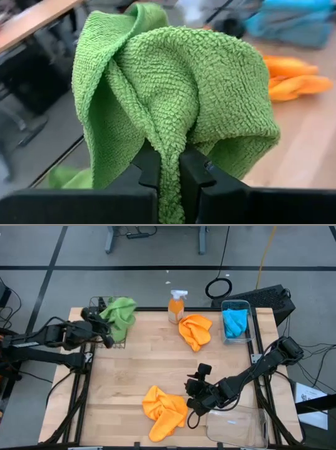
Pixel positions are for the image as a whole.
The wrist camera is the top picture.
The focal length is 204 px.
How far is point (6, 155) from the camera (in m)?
2.10
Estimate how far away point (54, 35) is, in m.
2.49
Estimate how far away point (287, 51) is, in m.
0.55
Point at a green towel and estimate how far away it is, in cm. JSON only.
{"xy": [169, 188], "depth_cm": 8.3}
